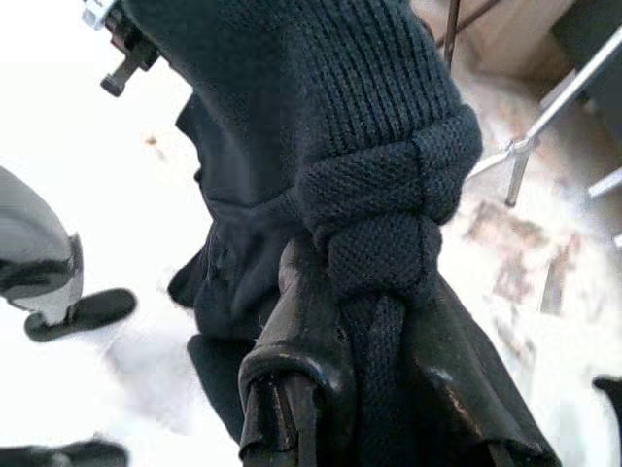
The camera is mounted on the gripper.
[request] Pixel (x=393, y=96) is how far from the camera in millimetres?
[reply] roughly 62 millimeters
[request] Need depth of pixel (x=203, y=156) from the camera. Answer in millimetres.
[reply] roughly 180 millimeters
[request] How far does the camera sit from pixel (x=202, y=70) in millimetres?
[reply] roughly 86 millimeters
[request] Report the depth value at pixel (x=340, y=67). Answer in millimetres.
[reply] roughly 63 millimeters
